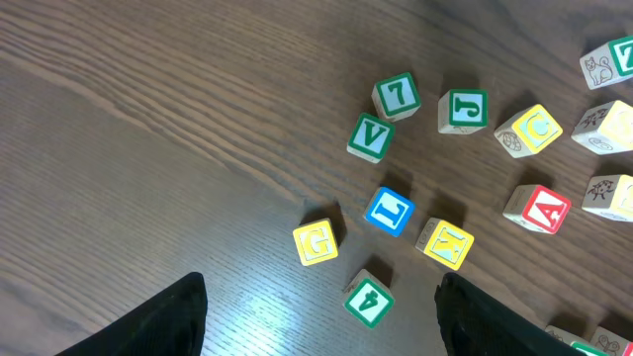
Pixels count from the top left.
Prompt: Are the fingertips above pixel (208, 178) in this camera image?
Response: no

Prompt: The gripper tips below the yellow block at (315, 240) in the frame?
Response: yes

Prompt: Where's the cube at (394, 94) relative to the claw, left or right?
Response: right

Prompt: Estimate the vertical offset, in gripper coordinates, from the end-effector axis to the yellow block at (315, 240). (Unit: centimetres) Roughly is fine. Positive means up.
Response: -8

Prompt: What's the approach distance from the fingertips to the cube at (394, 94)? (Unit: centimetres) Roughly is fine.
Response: 19

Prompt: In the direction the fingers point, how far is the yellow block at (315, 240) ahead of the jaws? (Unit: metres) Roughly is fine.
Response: 0.14

